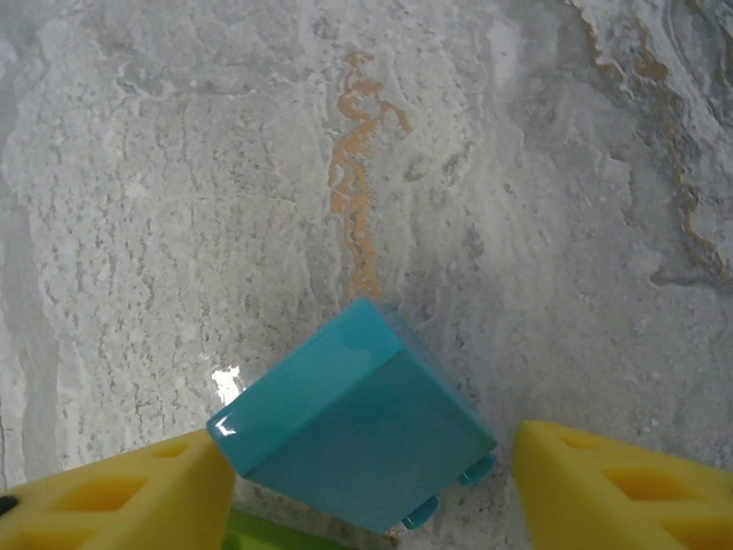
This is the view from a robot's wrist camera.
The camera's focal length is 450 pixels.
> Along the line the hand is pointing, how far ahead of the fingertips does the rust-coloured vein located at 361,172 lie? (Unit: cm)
4.8 cm
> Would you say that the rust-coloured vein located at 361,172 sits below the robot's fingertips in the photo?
no
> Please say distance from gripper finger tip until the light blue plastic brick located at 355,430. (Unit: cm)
2.5 cm
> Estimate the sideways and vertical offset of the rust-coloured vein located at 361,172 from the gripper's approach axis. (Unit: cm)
left by 0.3 cm; up by 4.6 cm
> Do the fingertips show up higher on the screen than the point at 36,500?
yes
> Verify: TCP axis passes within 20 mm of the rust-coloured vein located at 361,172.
no
